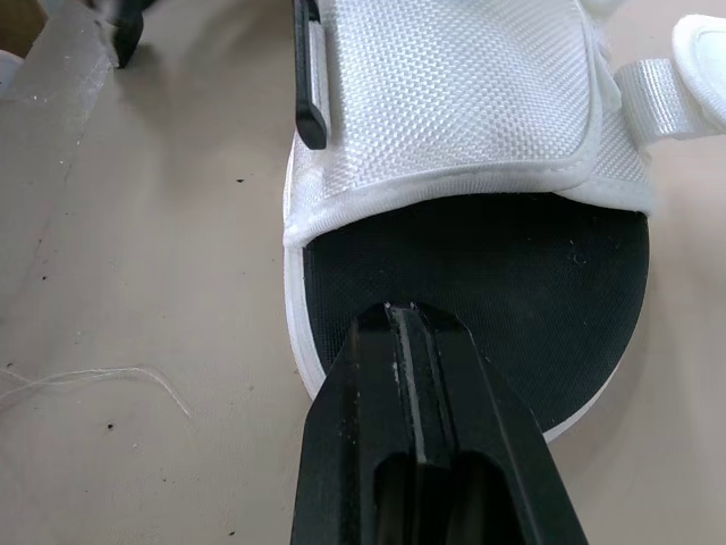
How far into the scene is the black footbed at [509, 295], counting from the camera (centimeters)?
Approximately 10.9 cm.
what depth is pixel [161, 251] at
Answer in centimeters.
Approximately 12.9 cm.
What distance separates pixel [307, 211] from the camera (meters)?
Approximately 0.098 m.
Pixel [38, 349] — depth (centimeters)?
Approximately 11.4 cm.
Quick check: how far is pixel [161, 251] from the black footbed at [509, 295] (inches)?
Approximately 3.9 in.
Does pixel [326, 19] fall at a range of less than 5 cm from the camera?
No.
